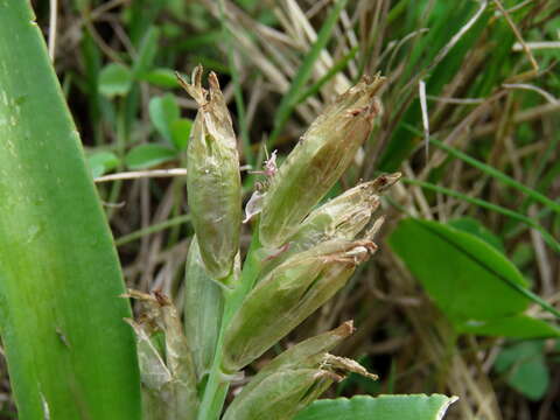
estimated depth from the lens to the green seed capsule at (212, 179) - 5.9 inches
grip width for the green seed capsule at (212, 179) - 0.3 inches
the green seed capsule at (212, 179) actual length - 1.1 inches
